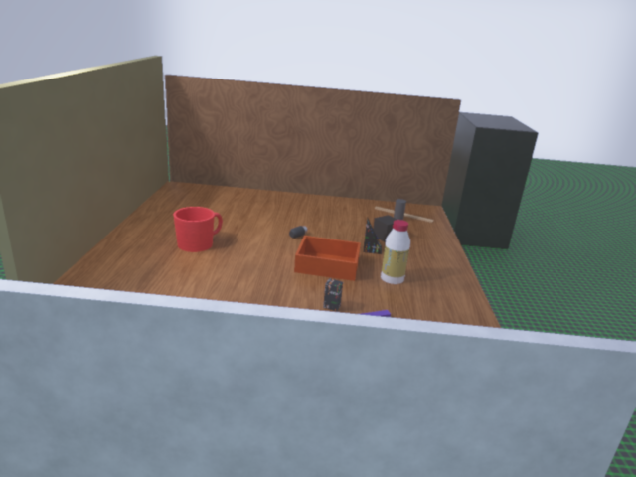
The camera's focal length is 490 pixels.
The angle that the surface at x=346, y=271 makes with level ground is 90 degrees.
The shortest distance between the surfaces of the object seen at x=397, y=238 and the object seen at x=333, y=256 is 0.053 m.
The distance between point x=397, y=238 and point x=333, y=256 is 0.180 m.
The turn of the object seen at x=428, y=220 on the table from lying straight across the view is 26 degrees.
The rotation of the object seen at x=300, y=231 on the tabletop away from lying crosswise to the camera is 48 degrees.
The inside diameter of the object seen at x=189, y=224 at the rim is 0.079 m.
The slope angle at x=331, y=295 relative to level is 90 degrees.
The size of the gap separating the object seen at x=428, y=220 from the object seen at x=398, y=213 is 0.028 m.
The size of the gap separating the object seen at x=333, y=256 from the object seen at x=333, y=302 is 0.098 m.
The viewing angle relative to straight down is 66 degrees.
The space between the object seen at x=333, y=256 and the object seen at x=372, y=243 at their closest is 0.039 m.
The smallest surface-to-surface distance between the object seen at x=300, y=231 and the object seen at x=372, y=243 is 0.141 m.
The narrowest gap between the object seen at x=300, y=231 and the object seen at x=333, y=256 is 0.064 m.
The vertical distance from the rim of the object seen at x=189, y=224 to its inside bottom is 0.073 m.
